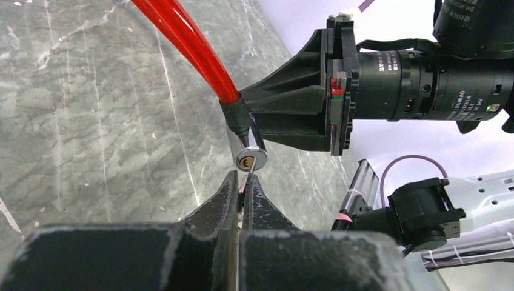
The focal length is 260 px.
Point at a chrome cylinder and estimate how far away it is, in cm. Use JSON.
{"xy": [246, 145], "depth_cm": 18.3}
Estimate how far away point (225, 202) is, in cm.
9.7
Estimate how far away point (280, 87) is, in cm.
21.1
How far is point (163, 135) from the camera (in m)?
0.250
